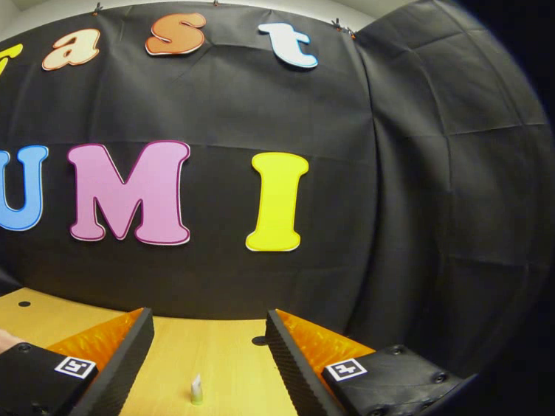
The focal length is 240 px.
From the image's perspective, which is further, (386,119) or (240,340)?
(386,119)

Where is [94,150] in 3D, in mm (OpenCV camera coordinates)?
(-471, -180, 467)

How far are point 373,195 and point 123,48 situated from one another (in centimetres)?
98.3

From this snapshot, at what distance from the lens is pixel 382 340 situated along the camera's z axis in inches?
25.23

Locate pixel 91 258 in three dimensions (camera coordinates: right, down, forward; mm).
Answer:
(-527, 175, 508)

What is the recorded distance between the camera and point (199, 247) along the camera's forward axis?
60.1cm

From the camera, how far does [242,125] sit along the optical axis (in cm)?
59.9

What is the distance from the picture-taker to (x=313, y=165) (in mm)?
673

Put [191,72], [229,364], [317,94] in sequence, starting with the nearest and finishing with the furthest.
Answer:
1. [229,364]
2. [191,72]
3. [317,94]

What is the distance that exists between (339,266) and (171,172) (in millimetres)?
609

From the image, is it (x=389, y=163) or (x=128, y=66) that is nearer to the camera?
(x=128, y=66)

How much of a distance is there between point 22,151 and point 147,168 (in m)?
0.445

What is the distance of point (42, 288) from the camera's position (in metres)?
0.487

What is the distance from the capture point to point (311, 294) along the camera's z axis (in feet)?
2.412

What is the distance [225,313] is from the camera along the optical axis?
0.676m

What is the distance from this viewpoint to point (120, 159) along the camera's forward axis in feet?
1.633

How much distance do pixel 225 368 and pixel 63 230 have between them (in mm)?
635

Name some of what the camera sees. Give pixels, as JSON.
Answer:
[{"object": "small tube", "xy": [196, 390]}]
